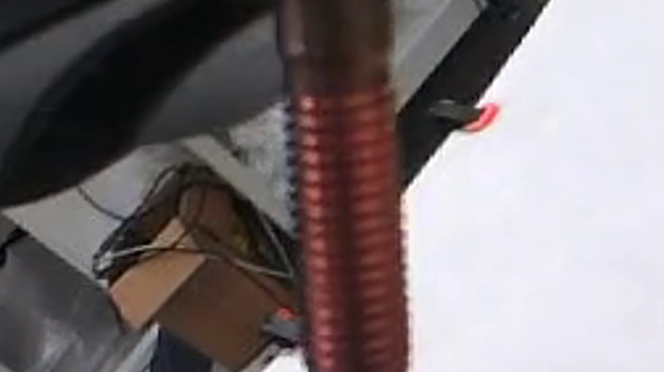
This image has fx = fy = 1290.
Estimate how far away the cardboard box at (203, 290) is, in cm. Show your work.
Physical size ≈ 24.7 cm
Edges: (182, 340), (239, 209)
Size in the image = sqrt((239 - 182)^2 + (340 - 209)^2) = 143 px
Depth = focal length * physical size / size in the image = 1290 * 24.7 / 143 = 222.8 cm
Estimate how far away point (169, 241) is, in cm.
214.5
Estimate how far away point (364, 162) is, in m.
0.100
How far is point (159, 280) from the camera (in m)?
2.158
